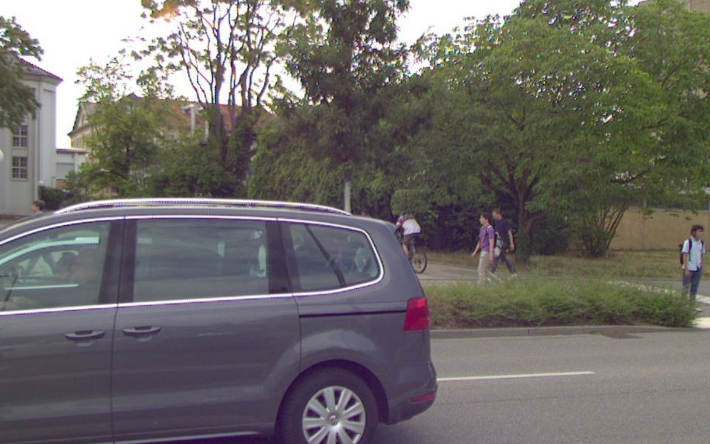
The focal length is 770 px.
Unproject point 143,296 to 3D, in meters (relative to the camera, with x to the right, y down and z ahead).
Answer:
(-1.29, 0.44, 4.66)

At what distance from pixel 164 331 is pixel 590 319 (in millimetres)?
9899

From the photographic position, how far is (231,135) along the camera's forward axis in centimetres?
4264

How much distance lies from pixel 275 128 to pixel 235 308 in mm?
7842

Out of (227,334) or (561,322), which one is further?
(561,322)

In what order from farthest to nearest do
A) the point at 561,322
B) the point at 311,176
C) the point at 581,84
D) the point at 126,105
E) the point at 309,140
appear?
the point at 126,105, the point at 311,176, the point at 581,84, the point at 561,322, the point at 309,140

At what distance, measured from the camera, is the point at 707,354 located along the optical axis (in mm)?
10077

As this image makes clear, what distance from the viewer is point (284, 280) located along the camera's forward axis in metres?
5.04

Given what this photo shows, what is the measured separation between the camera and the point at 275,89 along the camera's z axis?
11.6 m

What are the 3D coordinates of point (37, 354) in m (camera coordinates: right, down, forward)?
(-1.84, 0.73, 4.41)

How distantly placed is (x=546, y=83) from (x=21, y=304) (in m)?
15.8

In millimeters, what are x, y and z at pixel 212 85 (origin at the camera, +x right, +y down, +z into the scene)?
(-8203, -7531, 44342)

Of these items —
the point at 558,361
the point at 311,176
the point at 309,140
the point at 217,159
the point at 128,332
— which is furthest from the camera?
the point at 217,159

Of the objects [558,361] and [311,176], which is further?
[311,176]

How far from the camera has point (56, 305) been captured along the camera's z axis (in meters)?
5.12

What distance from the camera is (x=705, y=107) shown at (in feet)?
59.8

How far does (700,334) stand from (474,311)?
11.4 ft

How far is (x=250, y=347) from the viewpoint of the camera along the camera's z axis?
4.80 meters

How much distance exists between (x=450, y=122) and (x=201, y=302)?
18612 mm

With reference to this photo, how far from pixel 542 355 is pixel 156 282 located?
625 centimetres

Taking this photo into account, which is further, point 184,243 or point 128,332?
point 184,243

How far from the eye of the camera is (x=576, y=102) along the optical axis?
59.8 feet

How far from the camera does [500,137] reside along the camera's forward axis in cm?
2359
